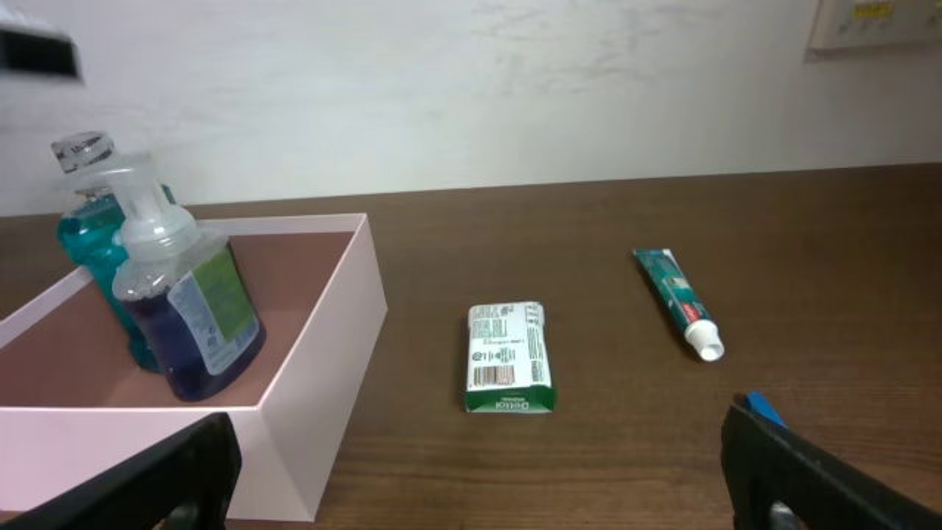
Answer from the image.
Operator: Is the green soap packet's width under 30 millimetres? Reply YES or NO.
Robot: NO
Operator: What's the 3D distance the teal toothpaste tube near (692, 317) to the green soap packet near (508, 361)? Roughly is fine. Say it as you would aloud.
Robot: one hundred forty-one millimetres
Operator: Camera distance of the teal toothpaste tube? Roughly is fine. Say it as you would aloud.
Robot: three hundred forty-one millimetres
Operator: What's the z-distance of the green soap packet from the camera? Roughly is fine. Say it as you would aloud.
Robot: three hundred eight millimetres
